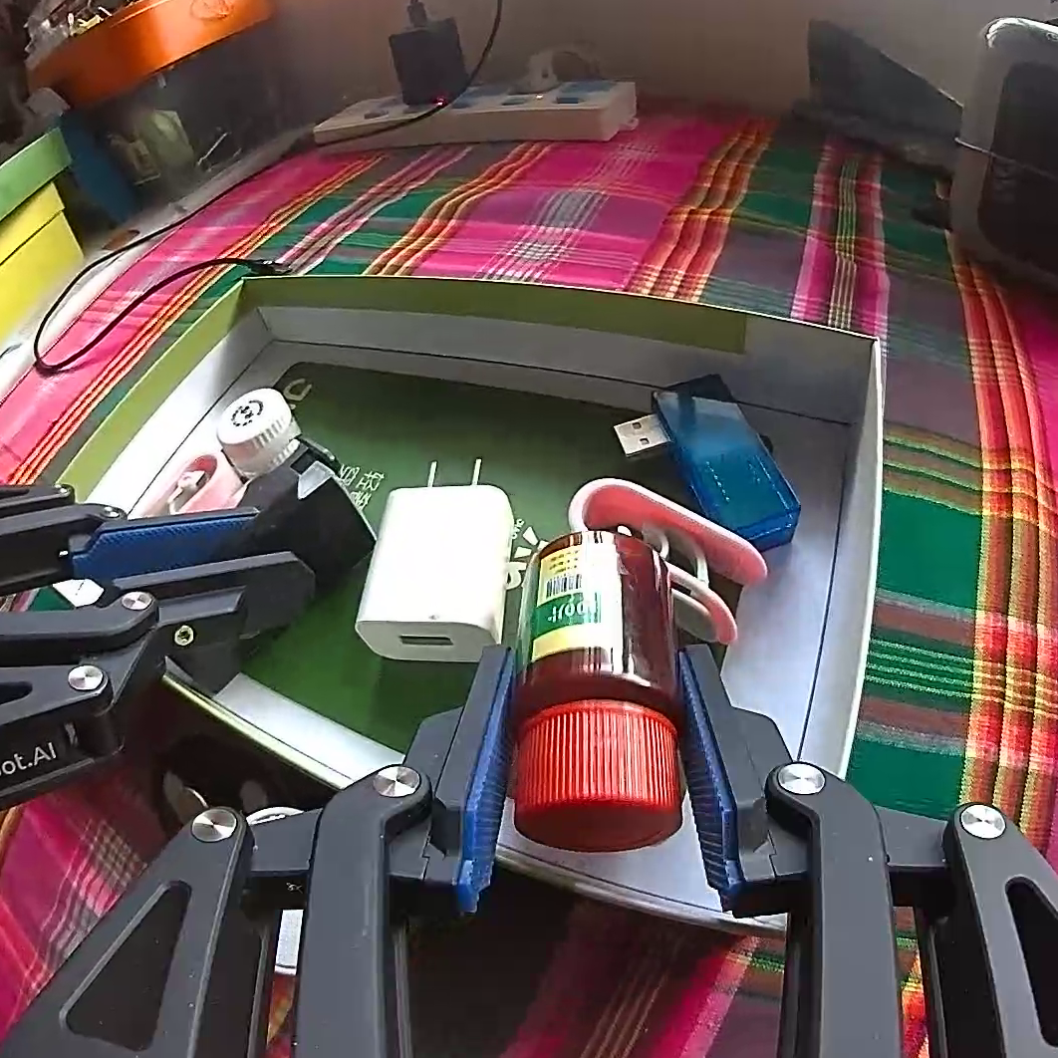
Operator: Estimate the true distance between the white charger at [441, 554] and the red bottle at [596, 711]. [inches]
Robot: ~2.4 inches
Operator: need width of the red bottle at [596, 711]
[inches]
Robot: ~1.1 inches
